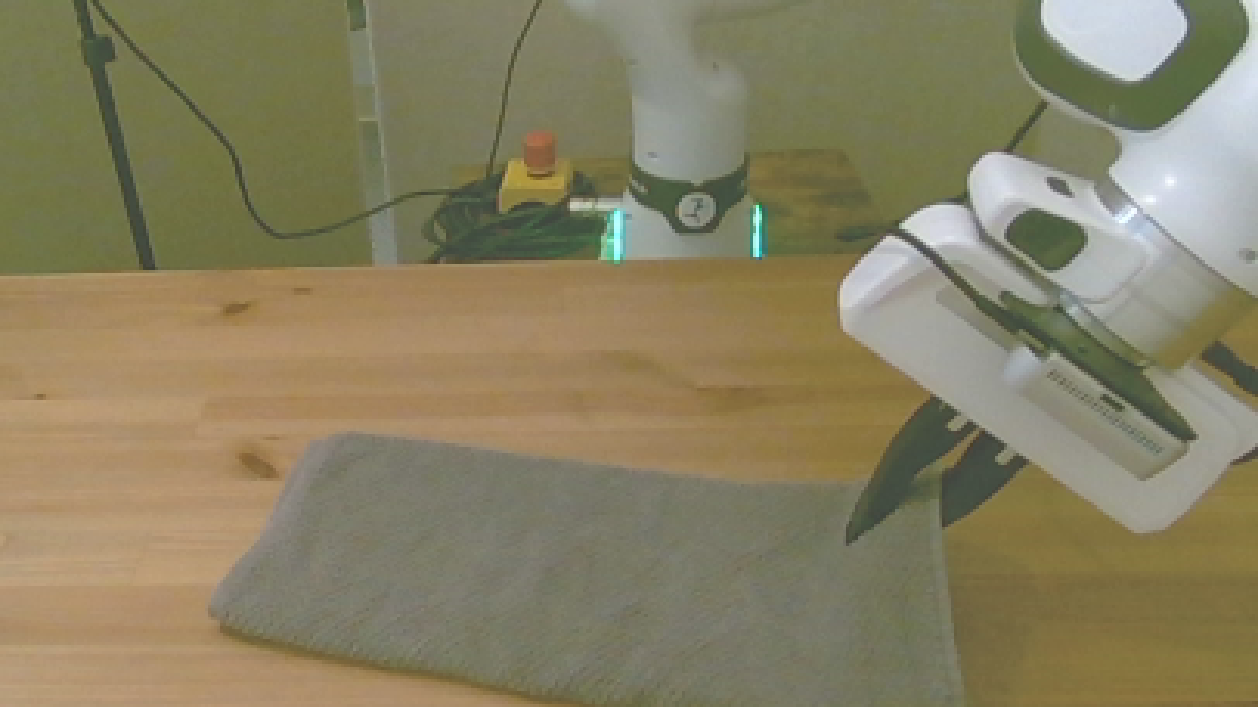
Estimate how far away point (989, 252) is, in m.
0.542
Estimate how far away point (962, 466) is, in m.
0.614
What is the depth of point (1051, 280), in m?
0.534
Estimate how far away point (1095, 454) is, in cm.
58.2
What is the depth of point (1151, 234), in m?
0.515
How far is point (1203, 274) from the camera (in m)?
0.509
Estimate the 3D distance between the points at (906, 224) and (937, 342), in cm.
5.7
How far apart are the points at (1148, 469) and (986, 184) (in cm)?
16.3
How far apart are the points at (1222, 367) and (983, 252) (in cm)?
13.0
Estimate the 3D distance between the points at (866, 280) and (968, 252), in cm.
4.7
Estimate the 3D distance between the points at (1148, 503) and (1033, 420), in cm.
7.1
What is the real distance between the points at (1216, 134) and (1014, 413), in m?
0.152
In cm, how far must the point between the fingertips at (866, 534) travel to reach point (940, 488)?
5.0
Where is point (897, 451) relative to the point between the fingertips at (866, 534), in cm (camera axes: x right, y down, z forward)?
0.7, -4.7, -3.1
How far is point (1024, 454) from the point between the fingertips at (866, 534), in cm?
9.4
